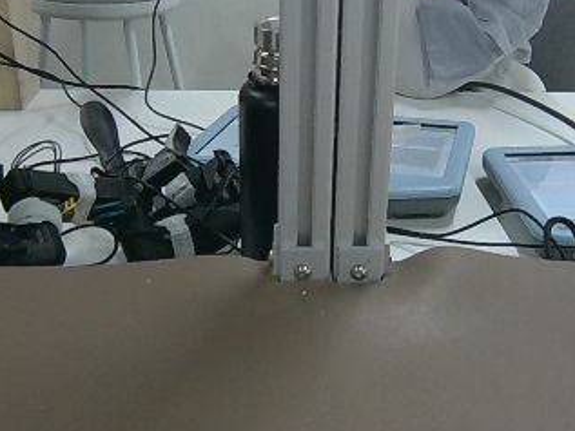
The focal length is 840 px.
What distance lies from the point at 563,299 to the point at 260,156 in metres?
0.231

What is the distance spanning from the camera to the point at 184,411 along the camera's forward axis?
39.9 cm

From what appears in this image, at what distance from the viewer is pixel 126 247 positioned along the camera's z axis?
72.5cm

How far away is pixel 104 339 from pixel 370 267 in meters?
0.155

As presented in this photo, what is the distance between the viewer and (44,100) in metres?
1.143

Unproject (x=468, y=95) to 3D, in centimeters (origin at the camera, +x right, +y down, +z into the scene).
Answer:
(25.2, -16.8, 116.2)

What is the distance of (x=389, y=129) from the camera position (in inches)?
18.16

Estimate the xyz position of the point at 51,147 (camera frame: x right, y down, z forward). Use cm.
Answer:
(-27.1, -7.8, 99.5)

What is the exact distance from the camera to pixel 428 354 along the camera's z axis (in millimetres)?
438

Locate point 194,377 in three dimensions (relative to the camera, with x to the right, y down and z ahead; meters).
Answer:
(-0.046, 0.081, 0.423)

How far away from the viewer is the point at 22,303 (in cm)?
48.7

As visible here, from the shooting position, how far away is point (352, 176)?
473 mm

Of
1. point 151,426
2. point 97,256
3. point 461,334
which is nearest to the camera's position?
point 151,426

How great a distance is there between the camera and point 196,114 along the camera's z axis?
3.545 ft

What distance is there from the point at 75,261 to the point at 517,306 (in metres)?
0.391

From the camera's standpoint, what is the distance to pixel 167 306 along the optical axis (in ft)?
1.578

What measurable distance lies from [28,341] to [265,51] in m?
0.253

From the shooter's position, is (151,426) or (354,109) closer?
(151,426)

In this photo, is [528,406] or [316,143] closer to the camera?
[528,406]

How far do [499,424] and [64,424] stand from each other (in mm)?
201

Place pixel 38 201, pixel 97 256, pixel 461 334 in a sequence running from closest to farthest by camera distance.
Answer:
pixel 461 334 → pixel 38 201 → pixel 97 256

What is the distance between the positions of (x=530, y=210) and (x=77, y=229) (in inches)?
15.77

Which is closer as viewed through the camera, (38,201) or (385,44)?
(385,44)
